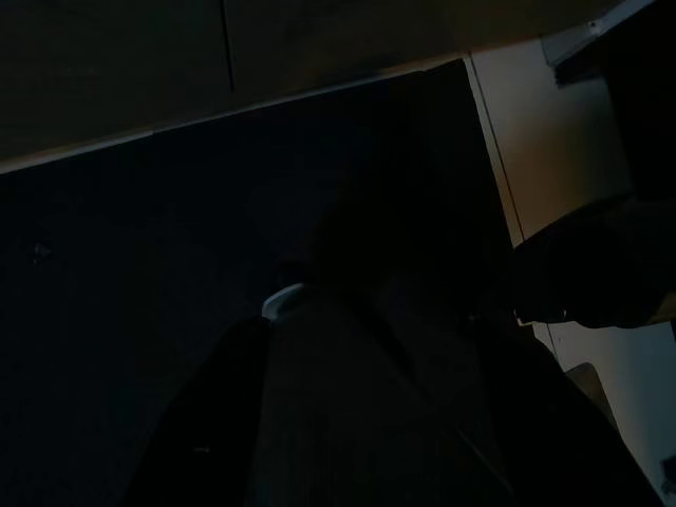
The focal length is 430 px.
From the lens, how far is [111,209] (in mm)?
590

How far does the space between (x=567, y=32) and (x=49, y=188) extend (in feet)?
2.707

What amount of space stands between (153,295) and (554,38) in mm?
747

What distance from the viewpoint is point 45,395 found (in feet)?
1.866

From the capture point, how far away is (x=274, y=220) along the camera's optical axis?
0.620 meters

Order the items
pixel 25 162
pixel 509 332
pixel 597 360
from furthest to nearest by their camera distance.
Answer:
pixel 597 360 > pixel 25 162 > pixel 509 332

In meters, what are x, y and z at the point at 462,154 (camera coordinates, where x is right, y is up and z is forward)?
(0.189, 0.153, 0.665)

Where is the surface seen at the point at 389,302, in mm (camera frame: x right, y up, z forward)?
(73, -73, 640)

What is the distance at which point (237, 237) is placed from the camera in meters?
0.611

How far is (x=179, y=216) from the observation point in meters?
0.599

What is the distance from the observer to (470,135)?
0.668 metres

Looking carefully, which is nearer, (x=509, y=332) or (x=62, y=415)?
(x=509, y=332)

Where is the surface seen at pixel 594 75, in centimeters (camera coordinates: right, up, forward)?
(43.1, 30.2, 72.2)

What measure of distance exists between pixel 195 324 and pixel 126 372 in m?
0.111

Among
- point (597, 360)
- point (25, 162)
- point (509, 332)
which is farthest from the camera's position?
point (597, 360)

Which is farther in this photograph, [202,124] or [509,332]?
[202,124]

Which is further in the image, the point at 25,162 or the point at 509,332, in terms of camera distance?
the point at 25,162

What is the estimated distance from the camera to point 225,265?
607mm

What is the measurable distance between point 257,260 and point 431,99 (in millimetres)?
367

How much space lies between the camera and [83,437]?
573 millimetres

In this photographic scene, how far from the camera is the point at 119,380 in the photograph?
58.2 cm

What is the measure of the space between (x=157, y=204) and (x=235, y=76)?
219mm

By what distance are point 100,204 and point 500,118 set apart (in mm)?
616
